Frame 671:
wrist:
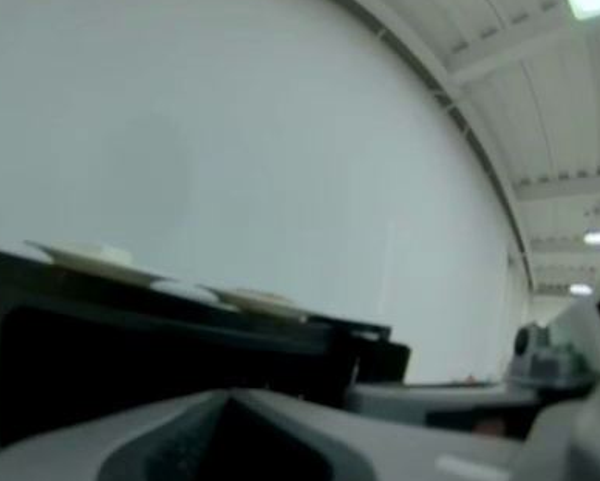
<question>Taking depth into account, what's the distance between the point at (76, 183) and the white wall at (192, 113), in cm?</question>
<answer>33.1 centimeters</answer>
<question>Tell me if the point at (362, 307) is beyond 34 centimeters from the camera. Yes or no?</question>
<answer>yes</answer>
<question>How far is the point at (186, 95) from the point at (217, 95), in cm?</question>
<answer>8.8 centimeters</answer>
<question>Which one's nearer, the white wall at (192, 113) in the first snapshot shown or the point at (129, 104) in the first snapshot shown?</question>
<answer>the point at (129, 104) in the first snapshot shown</answer>
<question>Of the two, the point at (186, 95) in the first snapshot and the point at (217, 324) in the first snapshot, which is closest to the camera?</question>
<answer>the point at (217, 324) in the first snapshot</answer>
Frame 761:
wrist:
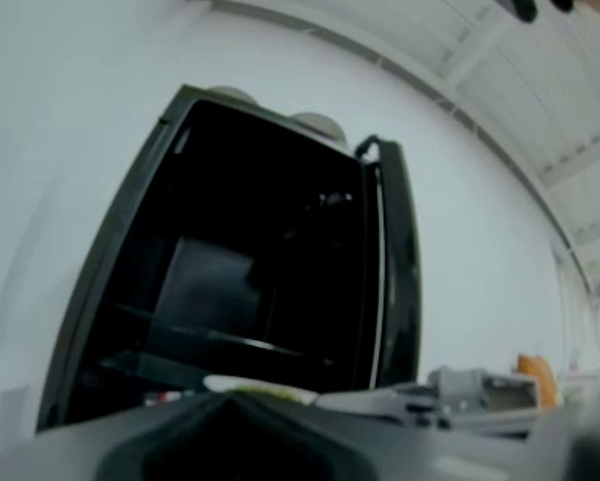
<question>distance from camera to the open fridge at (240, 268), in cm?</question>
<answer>56.9 centimeters</answer>
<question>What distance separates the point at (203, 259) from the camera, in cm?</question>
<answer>53.0 centimeters</answer>
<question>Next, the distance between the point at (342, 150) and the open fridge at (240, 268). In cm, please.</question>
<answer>35.2 centimeters</answer>
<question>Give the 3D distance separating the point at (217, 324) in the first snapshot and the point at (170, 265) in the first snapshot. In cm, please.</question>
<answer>36.6 centimeters</answer>
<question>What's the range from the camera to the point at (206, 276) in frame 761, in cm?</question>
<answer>51.8 centimeters</answer>
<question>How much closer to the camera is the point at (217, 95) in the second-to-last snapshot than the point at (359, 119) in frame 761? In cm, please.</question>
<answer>62.4 centimeters</answer>
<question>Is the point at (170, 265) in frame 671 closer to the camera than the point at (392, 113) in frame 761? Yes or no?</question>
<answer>yes</answer>
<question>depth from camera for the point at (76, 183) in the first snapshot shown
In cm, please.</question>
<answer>33.7 centimeters</answer>
